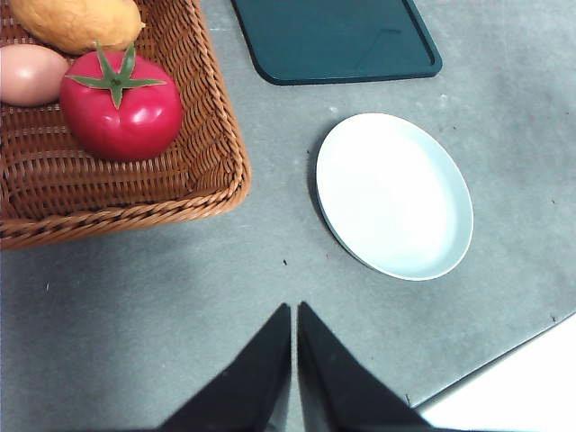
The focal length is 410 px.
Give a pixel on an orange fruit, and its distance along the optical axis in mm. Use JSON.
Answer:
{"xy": [76, 20], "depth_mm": 310}

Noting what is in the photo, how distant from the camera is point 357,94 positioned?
480 mm

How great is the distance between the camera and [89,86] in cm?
27.3

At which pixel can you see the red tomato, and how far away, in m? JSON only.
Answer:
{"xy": [121, 107], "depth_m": 0.278}

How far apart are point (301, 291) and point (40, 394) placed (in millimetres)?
202

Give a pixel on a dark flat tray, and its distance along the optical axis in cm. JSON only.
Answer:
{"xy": [335, 38], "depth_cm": 49.8}

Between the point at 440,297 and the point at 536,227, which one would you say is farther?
the point at 536,227

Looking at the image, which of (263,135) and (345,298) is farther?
(263,135)

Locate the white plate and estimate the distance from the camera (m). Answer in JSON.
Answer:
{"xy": [395, 197], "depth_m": 0.438}

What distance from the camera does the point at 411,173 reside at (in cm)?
46.0

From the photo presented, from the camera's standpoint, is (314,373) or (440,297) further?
(440,297)

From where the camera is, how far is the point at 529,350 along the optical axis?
0.434 m

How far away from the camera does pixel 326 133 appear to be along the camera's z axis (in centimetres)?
44.1

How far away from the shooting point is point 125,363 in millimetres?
292

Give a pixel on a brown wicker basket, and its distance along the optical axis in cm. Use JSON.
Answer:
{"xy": [211, 135], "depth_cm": 33.1}

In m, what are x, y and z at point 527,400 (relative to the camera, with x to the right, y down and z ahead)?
(0.232, 0.183, 0.409)

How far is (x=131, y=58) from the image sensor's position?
29.0 cm

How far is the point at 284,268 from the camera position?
14.33 inches

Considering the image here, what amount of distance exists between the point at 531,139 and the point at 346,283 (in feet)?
1.257

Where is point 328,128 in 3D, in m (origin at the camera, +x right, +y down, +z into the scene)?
(0.037, -0.096, 0.445)

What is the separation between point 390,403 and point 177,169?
31.4cm

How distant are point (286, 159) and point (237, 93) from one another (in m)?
0.086
